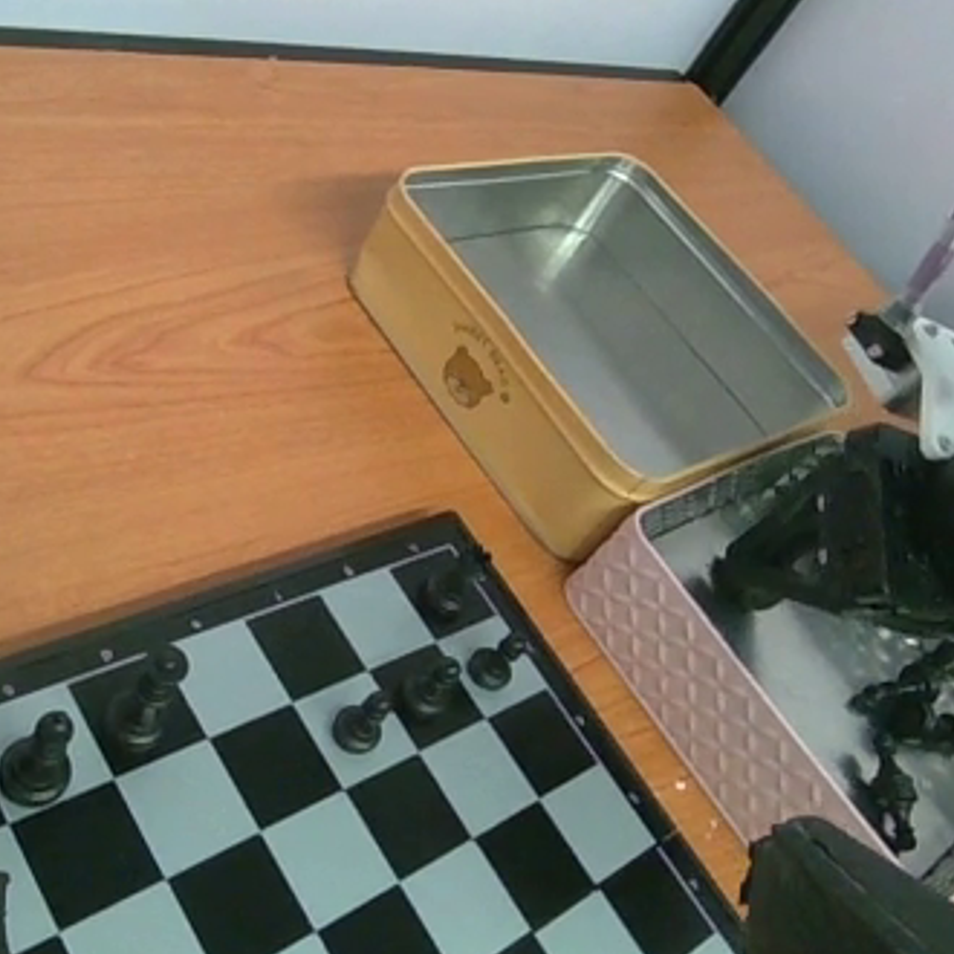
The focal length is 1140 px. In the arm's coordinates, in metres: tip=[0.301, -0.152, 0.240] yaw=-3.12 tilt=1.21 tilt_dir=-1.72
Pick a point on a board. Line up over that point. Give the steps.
Board: pixel (443, 946)
Going straight down, the gripper lands: below the image
Error right in the image ≈ 0.114 m
Error up in the image ≈ 0.083 m
Image right, in the arm's axes = (cos(yaw), sin(yaw)) = (cos(-3.12), sin(-3.12)) = (-1.000, -0.022)
Image up, in the arm's axes = (-sin(yaw), cos(yaw)) = (0.022, -1.000)
Move = error right × image right + error up × image up = 0.114 × (-1.000, -0.022) + 0.083 × (0.022, -1.000) = (-0.112, -0.086) m
Goal = tip + move = (0.301, -0.152) + (-0.112, -0.086) = (0.189, -0.238) m
Distance to move = √((-0.112)² + (-0.086)²) = 0.141 m
Lined up before moving (within 0.02 m)? 0.141 ≥ 0.02, so no
